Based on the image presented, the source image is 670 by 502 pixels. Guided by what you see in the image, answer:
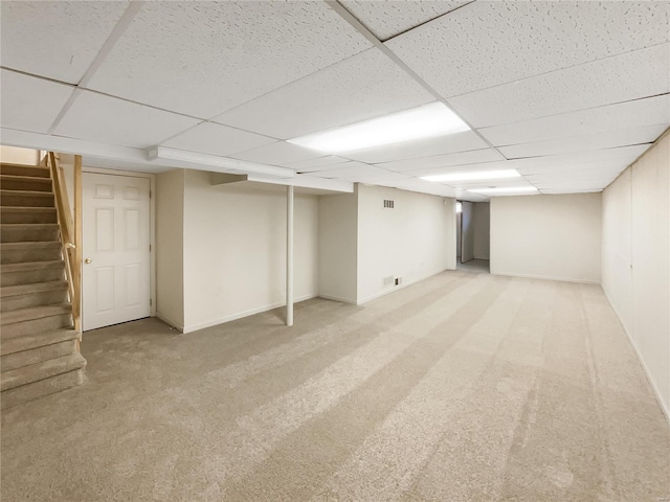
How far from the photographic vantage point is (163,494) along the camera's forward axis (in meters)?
1.70

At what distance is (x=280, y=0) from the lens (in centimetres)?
94

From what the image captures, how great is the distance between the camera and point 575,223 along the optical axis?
7434mm

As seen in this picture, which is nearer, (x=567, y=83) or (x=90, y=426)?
(x=567, y=83)

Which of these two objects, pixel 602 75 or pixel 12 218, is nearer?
pixel 602 75

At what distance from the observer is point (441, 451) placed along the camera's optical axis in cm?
203

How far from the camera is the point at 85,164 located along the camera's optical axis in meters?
3.79

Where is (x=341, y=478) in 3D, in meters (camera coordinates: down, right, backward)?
(1.34, 0.04, -1.81)

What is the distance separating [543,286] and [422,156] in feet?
19.0

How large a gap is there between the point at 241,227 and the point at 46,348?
2.58 metres

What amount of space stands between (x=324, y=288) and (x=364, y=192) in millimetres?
1989

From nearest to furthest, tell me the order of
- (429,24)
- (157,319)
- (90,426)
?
1. (429,24)
2. (90,426)
3. (157,319)

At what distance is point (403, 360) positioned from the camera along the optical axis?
11.0 feet

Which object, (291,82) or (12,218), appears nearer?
(291,82)

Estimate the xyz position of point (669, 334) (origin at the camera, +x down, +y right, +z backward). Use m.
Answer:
(0.65, 2.62, -2.42)

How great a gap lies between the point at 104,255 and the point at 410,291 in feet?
17.6

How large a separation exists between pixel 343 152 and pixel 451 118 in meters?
1.15

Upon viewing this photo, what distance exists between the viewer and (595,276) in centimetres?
726

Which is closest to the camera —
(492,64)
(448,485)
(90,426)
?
(492,64)

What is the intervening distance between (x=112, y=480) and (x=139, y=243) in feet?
11.4

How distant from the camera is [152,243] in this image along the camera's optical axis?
15.2ft

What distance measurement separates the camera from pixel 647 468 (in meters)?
1.89

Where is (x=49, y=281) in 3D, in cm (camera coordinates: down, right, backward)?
(33, -309, -334)
